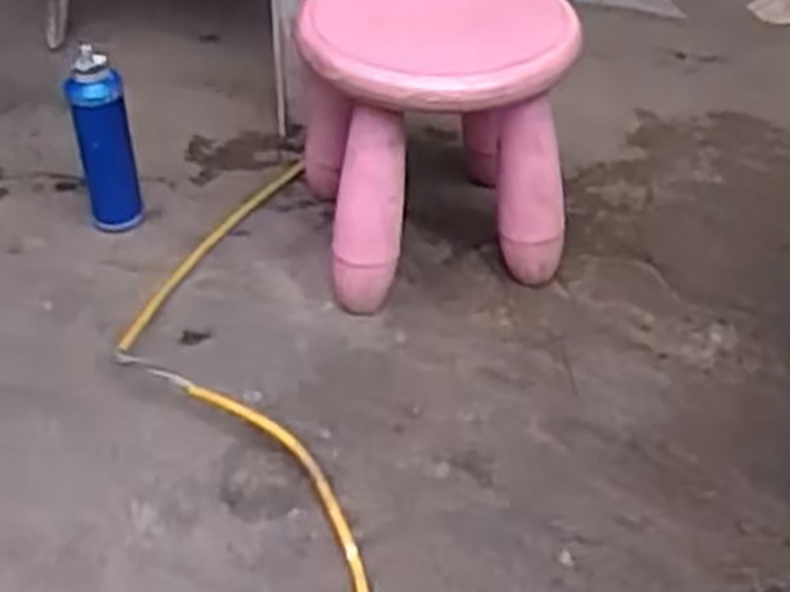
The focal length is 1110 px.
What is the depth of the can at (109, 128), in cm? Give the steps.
Opposite edges: (85, 45), (120, 232)
Actual size ≈ 22.0 cm
Size in pixels = sqrt((120 - 85)^2 + (232 - 45)^2) = 190 px
Distance from the camera = focal length * actual size / size in pixels = 1110 * 22.0 / 190 = 128.5 cm
